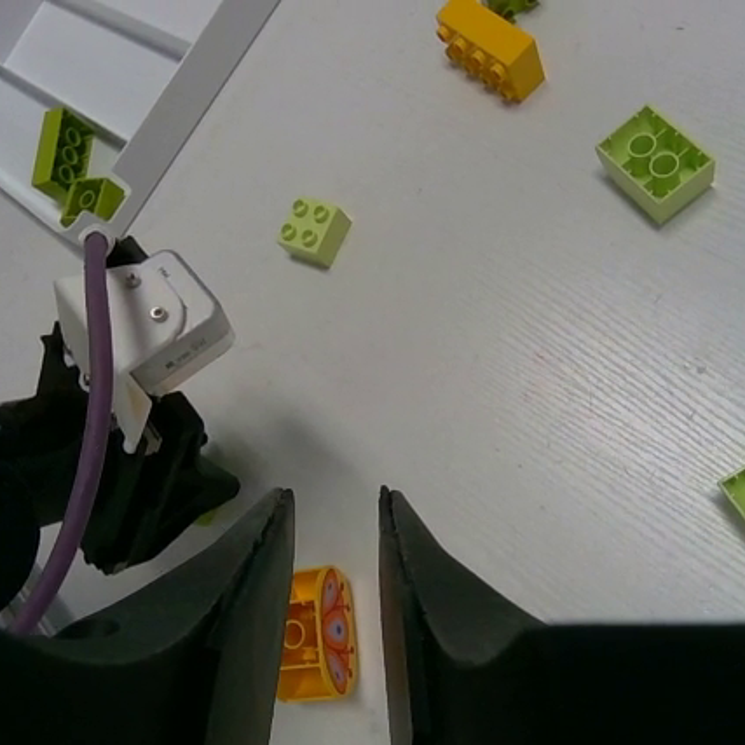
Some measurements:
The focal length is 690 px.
1. If every pixel's y were replaced by height minus y, which side would the lime green lego at pixel (649, 157) land on, left or right?
Options: right | left
right
2. Was the camera aimed too far right to have the lime green lego at pixel (649, 157) centred?
Options: no | yes
no
